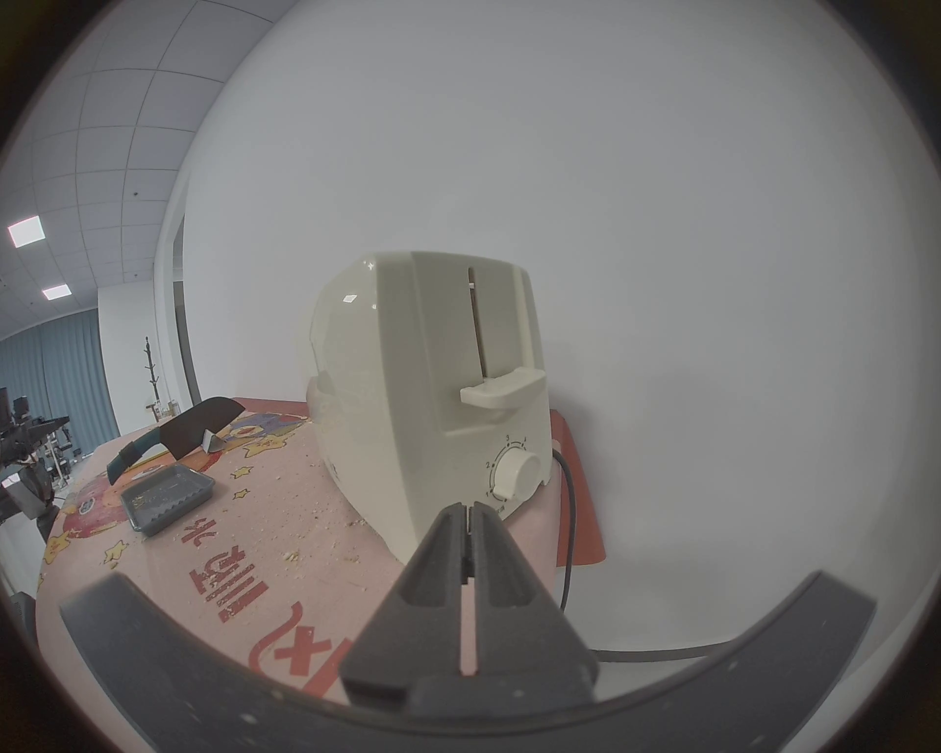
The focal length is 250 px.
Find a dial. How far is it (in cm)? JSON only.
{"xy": [512, 474], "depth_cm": 12.7}
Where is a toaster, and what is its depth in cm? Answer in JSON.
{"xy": [421, 391], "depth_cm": 10.7}
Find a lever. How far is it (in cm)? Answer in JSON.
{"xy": [503, 386], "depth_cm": 12.2}
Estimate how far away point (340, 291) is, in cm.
11.2
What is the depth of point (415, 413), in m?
0.105
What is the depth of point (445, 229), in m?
0.337
